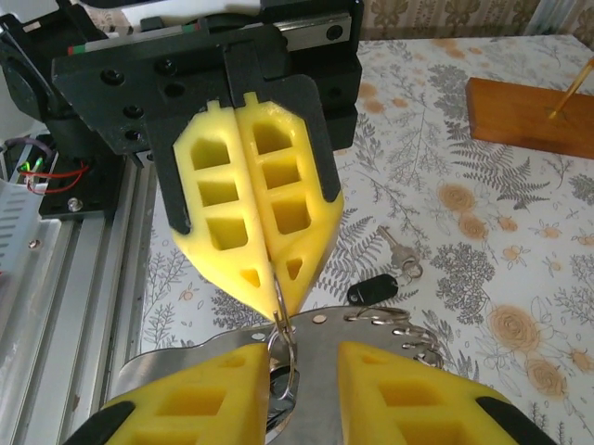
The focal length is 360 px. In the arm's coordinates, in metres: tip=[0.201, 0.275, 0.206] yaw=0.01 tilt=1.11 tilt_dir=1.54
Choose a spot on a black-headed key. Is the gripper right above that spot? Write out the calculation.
Black-headed key: at (374, 288)
Spot straight below the gripper: below the picture
Gap right in the picture ≈ 0.078 m
Gap up in the picture ≈ 0.121 m
Picture right, in the arm's axes = (cos(yaw), sin(yaw)) = (cos(0.01), sin(0.01)) = (1.000, 0.010)
Picture up, in the arm's axes = (-sin(yaw), cos(yaw)) = (-0.010, 1.000)
Move = gap right · picture right + gap up · picture up = 0.078 · (1.000, 0.010) + 0.121 · (-0.010, 1.000) = (0.077, 0.122) m
Goal = tip + move = (0.201, 0.275) + (0.077, 0.122) = (0.278, 0.397) m
Length of the move = √(0.077² + 0.122²) = 0.144 m
Lined up (within 0.02 m)? 0.144 ≥ 0.02, so no
